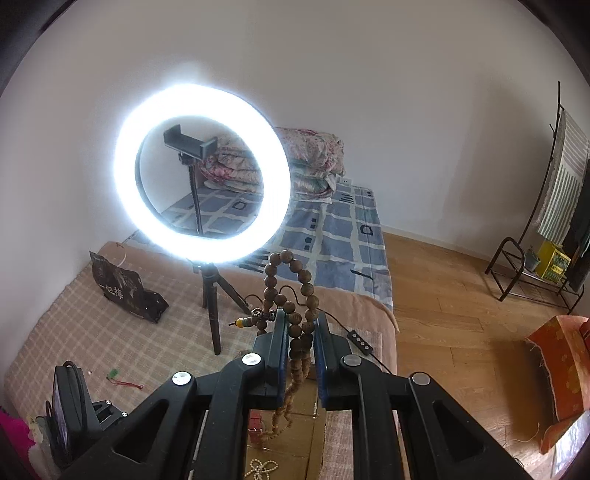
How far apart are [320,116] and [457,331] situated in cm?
149.2

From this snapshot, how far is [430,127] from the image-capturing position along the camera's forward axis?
1113 millimetres

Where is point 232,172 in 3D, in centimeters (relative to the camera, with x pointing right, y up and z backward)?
(-32.7, 42.9, -107.2)

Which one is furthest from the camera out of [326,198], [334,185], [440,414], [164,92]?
[326,198]

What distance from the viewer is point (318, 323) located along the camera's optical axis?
11.3cm

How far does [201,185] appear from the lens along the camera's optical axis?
117.7 centimetres

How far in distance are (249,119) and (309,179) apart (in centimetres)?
90.0

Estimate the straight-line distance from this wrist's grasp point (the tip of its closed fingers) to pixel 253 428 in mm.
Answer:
265

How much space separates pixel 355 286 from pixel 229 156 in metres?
0.864

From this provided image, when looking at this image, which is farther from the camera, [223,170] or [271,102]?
[271,102]

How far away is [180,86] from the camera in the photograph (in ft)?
0.531

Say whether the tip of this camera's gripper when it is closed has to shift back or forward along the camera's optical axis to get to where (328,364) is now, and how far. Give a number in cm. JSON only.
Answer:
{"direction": "back", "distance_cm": 5.5}

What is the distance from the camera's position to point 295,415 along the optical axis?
0.330 meters

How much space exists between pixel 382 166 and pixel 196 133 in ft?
3.867

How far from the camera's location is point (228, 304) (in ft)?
1.753

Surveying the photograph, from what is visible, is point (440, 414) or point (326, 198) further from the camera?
point (326, 198)

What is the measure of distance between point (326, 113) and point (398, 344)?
1.375 m

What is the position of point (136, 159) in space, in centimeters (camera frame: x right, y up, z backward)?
(-21.3, 13.0, -22.7)

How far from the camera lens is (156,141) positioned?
2.448 ft

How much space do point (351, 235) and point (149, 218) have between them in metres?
0.763

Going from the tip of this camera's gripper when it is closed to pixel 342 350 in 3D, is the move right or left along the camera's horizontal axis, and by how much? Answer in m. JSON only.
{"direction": "right", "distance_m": 0.017}

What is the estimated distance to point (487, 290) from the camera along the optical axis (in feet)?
3.849

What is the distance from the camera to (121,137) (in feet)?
0.629

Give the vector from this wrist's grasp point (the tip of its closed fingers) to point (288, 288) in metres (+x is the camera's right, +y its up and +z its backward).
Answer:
(-0.022, -0.047, -0.471)

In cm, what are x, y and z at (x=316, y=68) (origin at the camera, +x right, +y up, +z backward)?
(12.5, 119.4, -106.8)

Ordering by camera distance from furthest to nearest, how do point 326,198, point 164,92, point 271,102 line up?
point 271,102, point 326,198, point 164,92

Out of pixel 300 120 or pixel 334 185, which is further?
pixel 300 120
